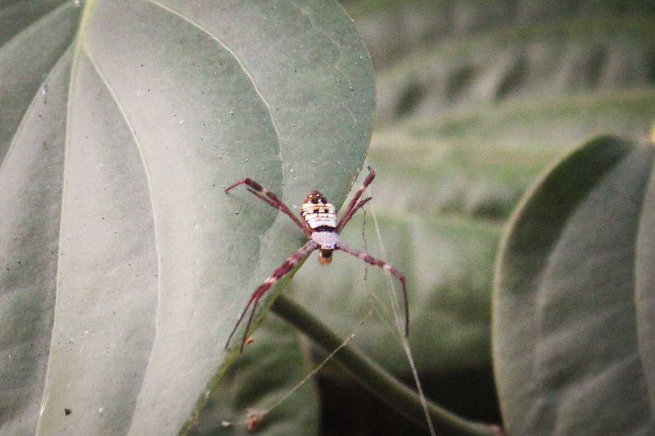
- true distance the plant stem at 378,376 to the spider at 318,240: 2.8 cm
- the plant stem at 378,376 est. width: 0.4 cm
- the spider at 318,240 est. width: 3.0 cm
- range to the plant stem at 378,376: 14.6 cm
